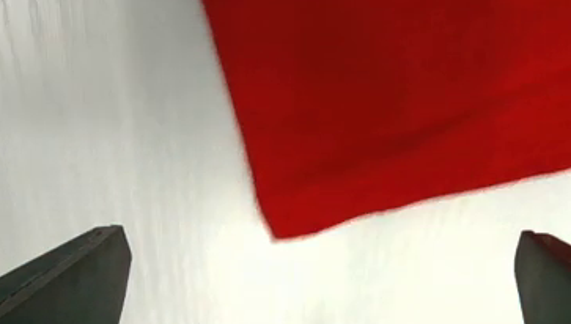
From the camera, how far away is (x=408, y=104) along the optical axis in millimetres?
177

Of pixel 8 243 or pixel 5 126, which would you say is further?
pixel 8 243

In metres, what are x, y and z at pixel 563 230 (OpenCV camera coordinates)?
(0.090, 0.022, 0.214)

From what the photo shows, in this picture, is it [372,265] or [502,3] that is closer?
[502,3]

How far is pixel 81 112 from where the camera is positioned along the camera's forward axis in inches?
6.96

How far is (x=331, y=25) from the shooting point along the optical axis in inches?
6.47

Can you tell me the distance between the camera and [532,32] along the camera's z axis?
0.167 m

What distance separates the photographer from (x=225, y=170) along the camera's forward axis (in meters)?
0.190

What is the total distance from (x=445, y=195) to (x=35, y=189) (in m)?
0.116

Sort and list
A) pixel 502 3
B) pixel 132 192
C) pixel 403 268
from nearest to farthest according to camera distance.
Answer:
pixel 502 3
pixel 132 192
pixel 403 268

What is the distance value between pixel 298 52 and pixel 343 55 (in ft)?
0.038

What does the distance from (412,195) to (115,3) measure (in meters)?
0.097

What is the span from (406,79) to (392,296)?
0.083 metres

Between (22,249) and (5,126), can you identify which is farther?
(22,249)

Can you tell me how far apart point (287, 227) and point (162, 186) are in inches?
1.49

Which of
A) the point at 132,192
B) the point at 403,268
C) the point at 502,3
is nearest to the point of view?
the point at 502,3

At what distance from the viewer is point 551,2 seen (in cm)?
16.4

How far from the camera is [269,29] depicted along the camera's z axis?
0.537 feet

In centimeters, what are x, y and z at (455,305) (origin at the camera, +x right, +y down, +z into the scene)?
(5.9, 4.9, 22.9)

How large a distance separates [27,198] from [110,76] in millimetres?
46

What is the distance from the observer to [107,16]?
16.3 centimetres

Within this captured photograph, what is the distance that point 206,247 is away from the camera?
0.676 feet

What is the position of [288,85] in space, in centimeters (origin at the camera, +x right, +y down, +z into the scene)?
(0.1, -1.9, 17.3)
